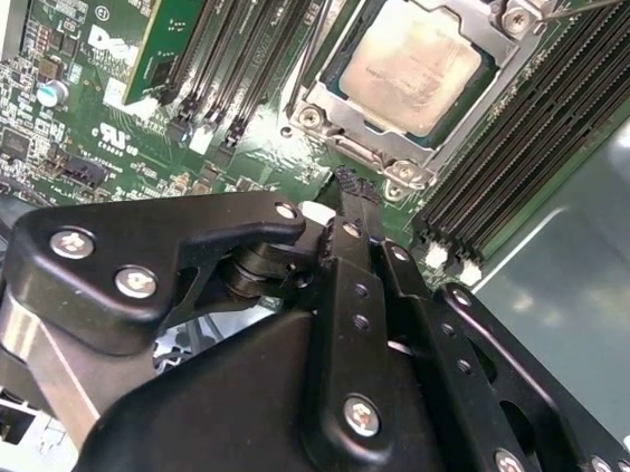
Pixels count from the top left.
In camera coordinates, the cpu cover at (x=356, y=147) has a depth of 0.185 m.
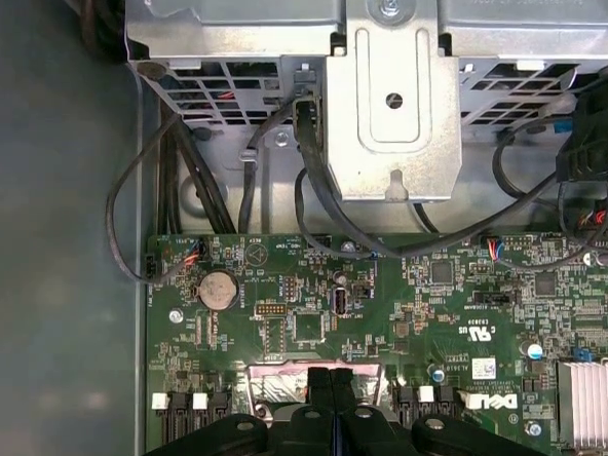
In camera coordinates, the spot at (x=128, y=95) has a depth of 0.207 m.
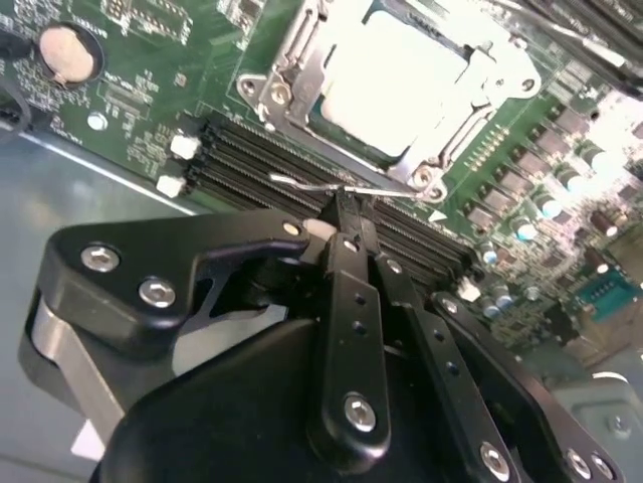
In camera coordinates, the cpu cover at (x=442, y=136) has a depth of 0.161 m.
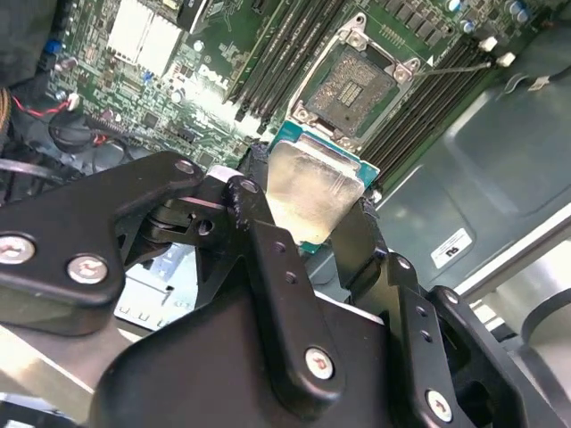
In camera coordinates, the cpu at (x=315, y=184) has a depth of 0.144 m.
